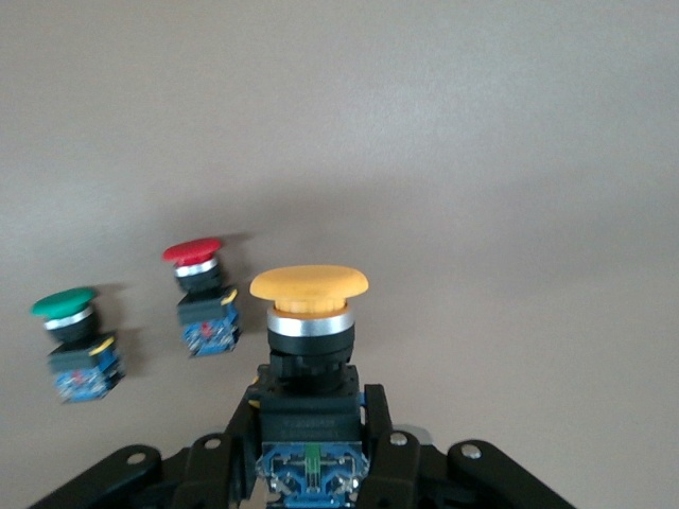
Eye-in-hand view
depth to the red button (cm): 26.9
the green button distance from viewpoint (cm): 28.2
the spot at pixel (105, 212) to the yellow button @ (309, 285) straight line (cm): 23.2
